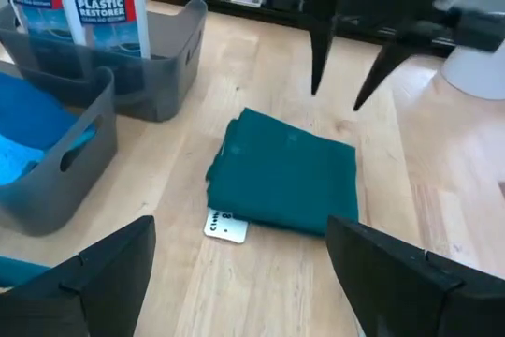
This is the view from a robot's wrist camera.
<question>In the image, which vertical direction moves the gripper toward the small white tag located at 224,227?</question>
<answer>Down.</answer>
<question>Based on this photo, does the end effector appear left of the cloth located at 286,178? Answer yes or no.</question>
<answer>Yes.</answer>
